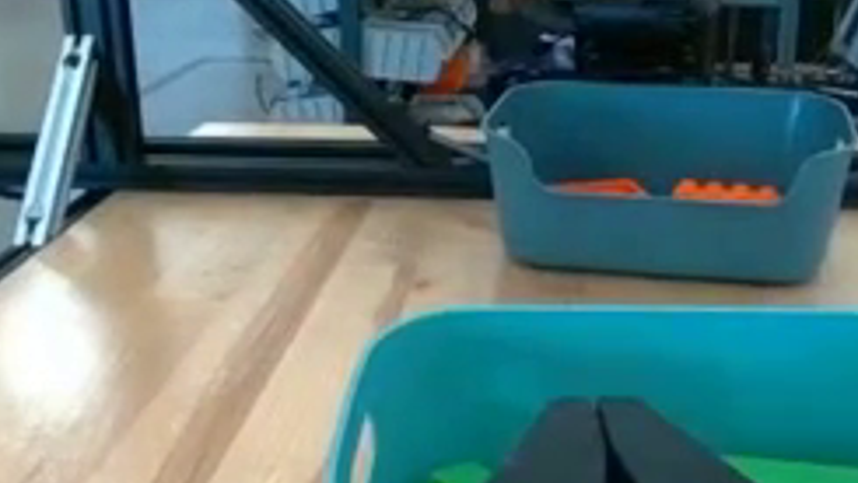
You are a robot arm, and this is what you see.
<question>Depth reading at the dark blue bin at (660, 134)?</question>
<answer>27.6 in</answer>
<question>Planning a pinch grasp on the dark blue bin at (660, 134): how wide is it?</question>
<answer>7.1 in</answer>
